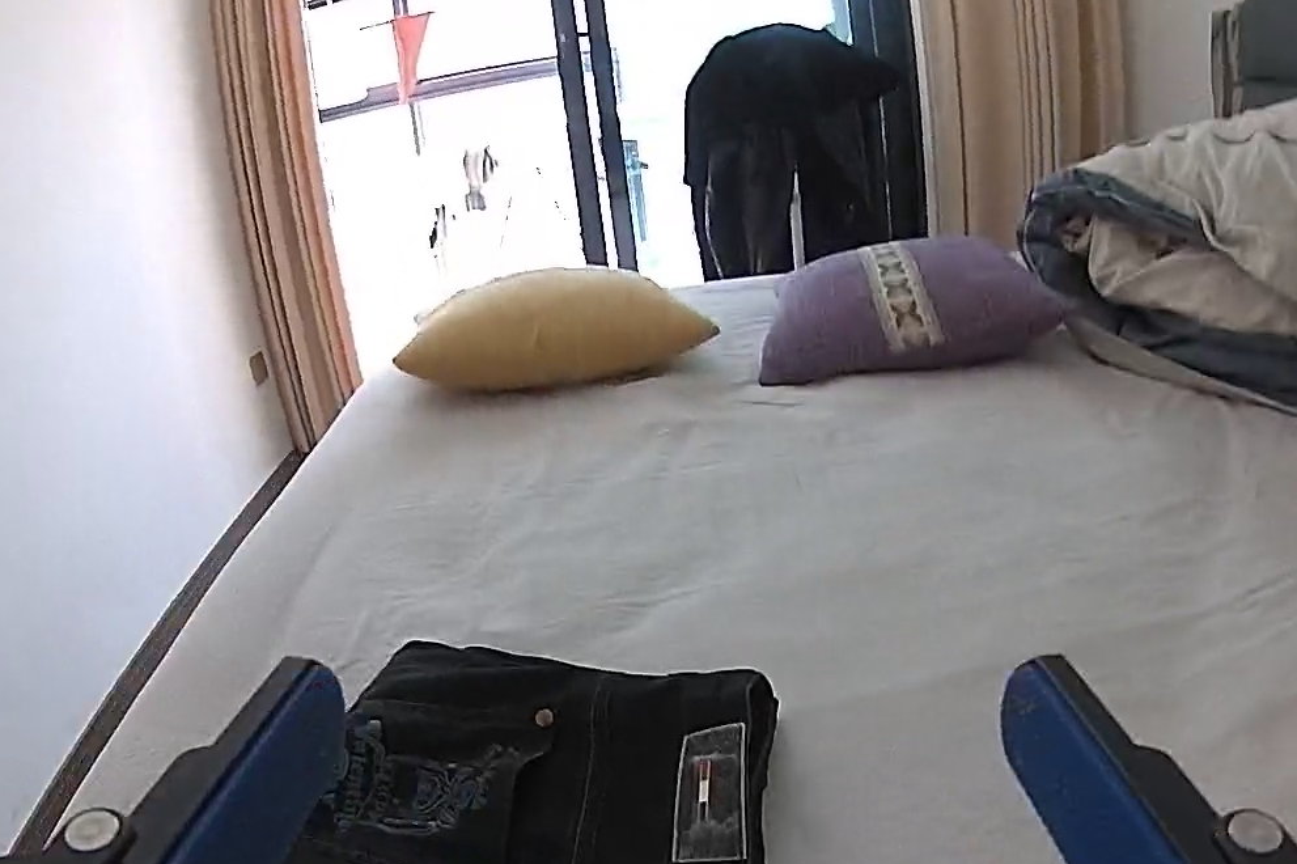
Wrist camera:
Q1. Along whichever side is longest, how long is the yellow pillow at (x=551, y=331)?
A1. About 15.7 inches.

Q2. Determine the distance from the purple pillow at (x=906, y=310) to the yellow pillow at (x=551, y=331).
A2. About 18.2 inches.

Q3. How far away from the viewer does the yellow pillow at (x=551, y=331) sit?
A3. About 40.9 inches.

